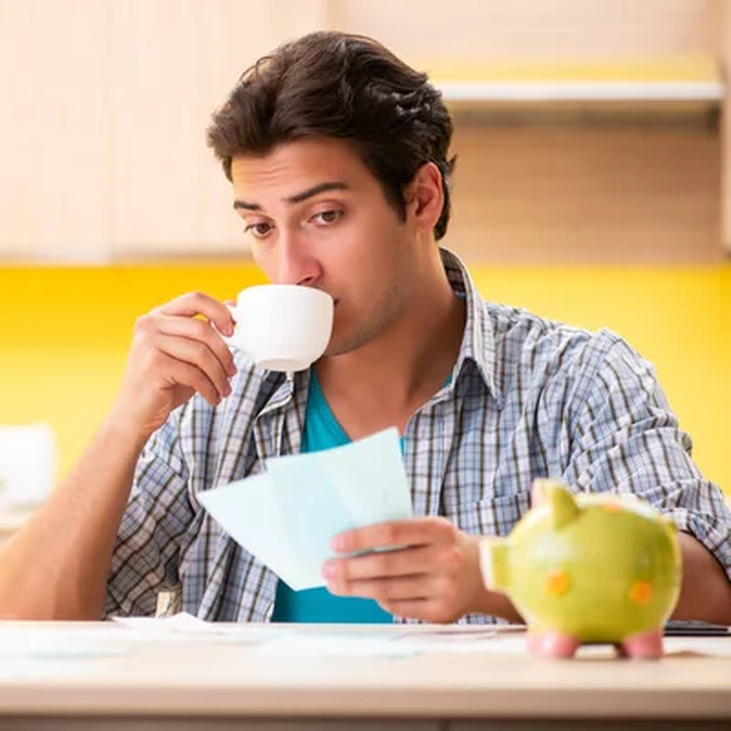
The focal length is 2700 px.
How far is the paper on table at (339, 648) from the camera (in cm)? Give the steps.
Opposite edges: (259, 646), (418, 647)
Actual span ≈ 21.2 cm
Apparent span = sqrt((418 - 259)^2 + (647 - 646)^2) = 159 px
Depth = focal length * actual span / apparent span = 2700 * 21.2 / 159 = 360.0 cm
